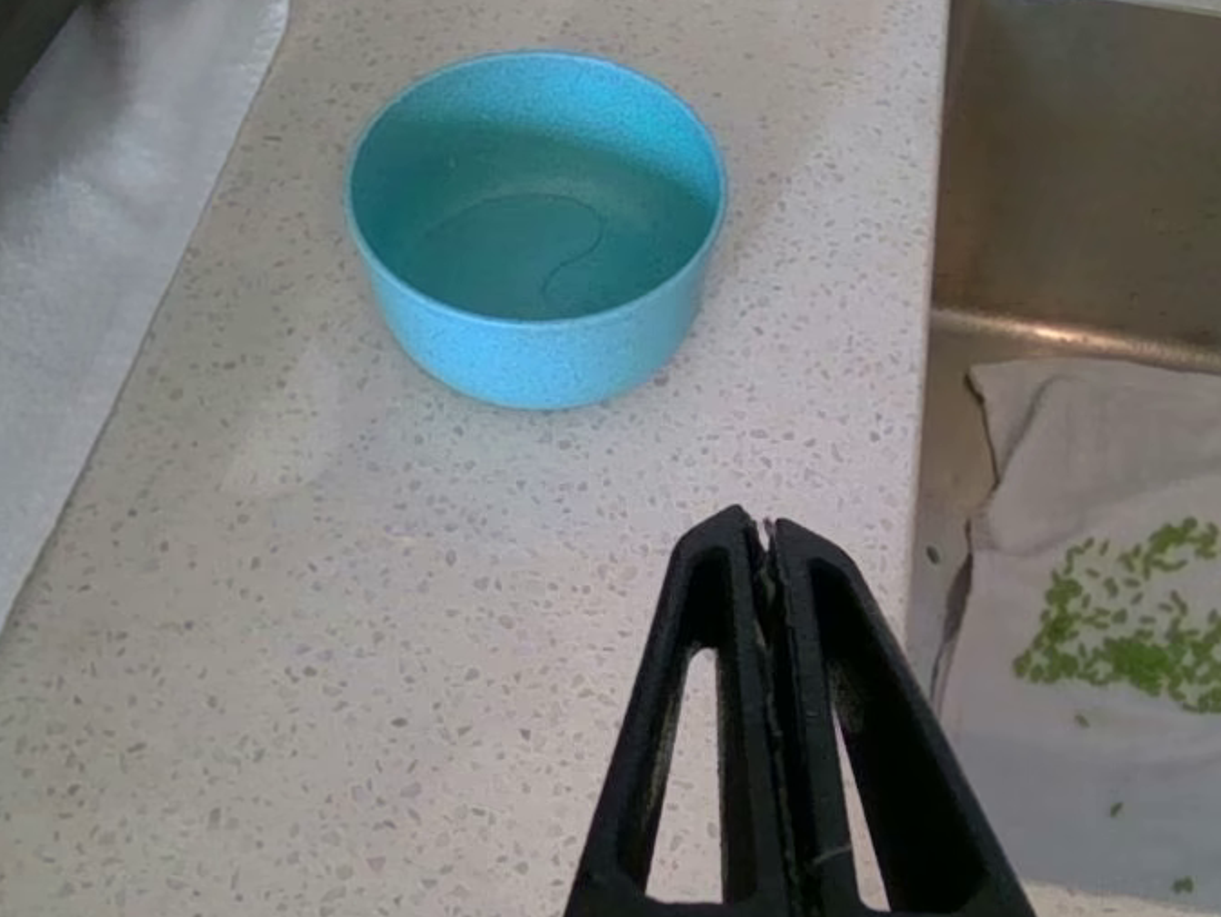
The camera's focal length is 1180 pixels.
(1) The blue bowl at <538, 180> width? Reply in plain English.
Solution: The blue bowl at <538, 180> is roughly 0.112 m across.
